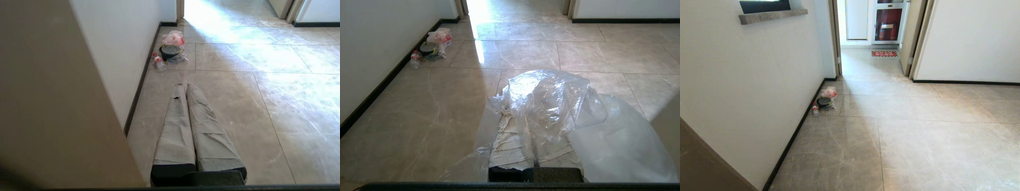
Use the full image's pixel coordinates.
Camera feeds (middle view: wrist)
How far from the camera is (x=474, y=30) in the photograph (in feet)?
5.541

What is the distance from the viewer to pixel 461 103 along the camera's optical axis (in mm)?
1016

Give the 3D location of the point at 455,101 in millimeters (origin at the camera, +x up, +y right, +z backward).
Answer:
(-33, -331, -1032)

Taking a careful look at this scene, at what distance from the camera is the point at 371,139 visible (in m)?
0.872

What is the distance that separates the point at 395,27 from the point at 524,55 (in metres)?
0.963

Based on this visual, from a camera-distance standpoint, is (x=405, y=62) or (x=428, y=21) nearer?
(x=405, y=62)

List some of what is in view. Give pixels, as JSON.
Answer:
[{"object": "clear trash bag", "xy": [552, 106]}]

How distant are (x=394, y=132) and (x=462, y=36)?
1.042 metres

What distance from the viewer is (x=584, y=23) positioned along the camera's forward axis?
66.38 inches

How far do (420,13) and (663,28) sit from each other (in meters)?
2.188

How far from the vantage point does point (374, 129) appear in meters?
0.917

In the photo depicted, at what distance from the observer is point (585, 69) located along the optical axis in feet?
3.902

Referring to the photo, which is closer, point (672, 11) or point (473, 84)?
point (473, 84)

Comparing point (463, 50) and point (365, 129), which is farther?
point (463, 50)

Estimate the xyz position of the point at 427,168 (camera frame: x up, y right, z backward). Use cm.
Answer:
(-32.1, -36.6, -75.7)

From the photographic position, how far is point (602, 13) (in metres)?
1.610

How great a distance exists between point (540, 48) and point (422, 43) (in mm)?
1052

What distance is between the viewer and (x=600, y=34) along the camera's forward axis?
1520 millimetres
